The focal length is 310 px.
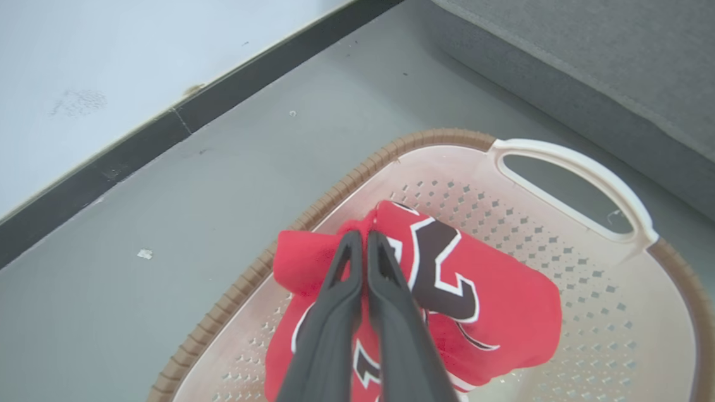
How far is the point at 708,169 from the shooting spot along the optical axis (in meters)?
0.232

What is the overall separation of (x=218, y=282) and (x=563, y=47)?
16.00 inches

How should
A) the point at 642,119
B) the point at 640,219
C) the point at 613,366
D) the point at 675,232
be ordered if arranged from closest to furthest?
1. the point at 640,219
2. the point at 613,366
3. the point at 642,119
4. the point at 675,232

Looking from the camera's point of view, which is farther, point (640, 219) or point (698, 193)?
point (698, 193)

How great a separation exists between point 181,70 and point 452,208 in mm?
338

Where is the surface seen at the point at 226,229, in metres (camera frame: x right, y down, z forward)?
(-0.149, 0.033, 0.354)

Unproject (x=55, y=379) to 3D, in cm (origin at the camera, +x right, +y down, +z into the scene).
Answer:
(-29.1, 17.3, 28.4)

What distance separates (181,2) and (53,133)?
184 millimetres

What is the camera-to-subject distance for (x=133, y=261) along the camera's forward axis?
33.7 centimetres

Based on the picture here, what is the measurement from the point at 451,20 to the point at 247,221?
32.4cm

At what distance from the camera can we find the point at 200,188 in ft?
1.242

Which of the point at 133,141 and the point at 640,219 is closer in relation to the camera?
the point at 640,219

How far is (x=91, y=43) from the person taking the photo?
274 mm

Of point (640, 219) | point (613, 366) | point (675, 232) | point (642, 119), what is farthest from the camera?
point (675, 232)

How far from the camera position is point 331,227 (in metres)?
0.210

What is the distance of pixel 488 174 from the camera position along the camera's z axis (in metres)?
0.216

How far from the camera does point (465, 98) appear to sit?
17.20 inches

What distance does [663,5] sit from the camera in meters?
0.194

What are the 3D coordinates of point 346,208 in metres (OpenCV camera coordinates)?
(-0.007, 0.005, 0.214)

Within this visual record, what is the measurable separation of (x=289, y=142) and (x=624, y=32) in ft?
1.179

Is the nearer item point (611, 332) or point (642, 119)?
point (611, 332)

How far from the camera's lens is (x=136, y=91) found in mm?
332

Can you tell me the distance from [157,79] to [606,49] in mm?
444
